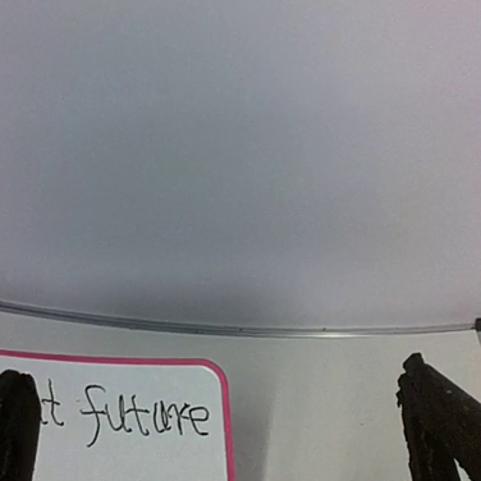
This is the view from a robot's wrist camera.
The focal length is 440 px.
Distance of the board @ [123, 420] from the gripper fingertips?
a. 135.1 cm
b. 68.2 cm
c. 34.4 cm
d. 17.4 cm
c
